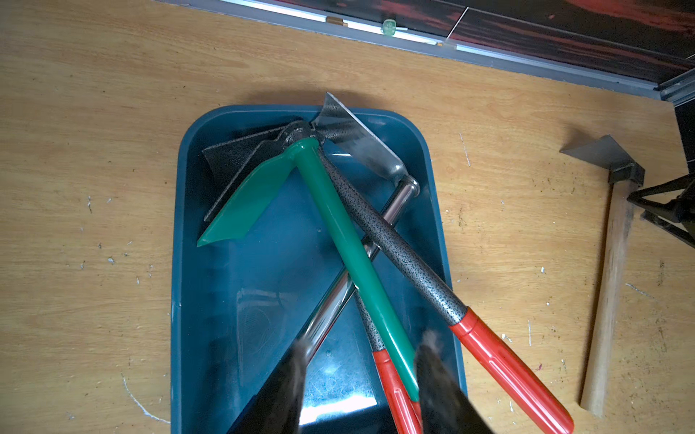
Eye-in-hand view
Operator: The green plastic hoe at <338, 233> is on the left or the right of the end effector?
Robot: left
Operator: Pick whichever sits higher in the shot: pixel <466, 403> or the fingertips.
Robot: the fingertips
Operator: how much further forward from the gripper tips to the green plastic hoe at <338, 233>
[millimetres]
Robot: 123
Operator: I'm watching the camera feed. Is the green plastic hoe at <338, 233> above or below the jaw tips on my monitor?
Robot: above
